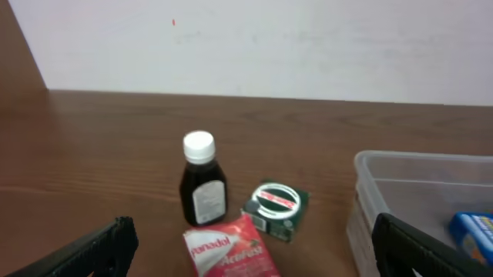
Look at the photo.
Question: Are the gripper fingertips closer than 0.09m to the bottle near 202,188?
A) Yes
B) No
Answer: B) No

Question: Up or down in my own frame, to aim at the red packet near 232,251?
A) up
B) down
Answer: B) down

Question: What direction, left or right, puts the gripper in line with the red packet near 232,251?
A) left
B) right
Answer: A) left

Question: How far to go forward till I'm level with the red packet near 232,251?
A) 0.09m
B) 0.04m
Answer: A) 0.09m

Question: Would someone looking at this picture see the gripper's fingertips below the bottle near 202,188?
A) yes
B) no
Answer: A) yes

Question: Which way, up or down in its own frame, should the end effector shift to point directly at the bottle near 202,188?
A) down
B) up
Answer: A) down

